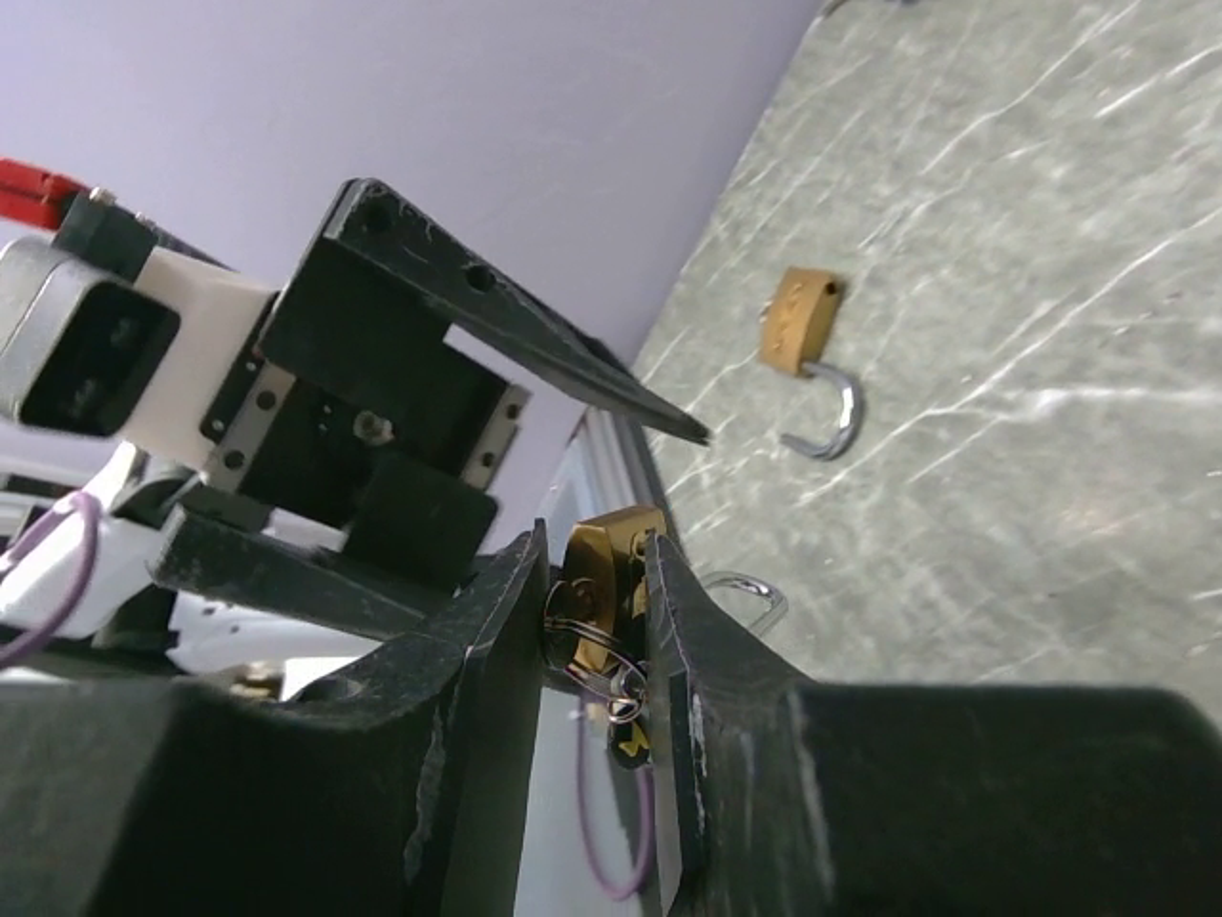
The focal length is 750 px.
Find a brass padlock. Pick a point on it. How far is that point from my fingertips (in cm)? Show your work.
Where the fingertips would meet: pixel (597, 547), depth ≈ 14.9 cm
Brass padlock: pixel (799, 316), depth ≈ 47.3 cm
Forward = object depth − fingertip depth = 47.3 − 14.9 = 32.4 cm
Right of the fingertips ≈ 11.5 cm
Down from the fingertips ≈ -10.5 cm
Total distance = √(forward² + right² + down²) = √(32.4² + 11.5² + (-10.5)²) = 35.9 cm
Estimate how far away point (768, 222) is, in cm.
56.7
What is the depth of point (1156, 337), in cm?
28.6
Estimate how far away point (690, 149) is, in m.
0.655
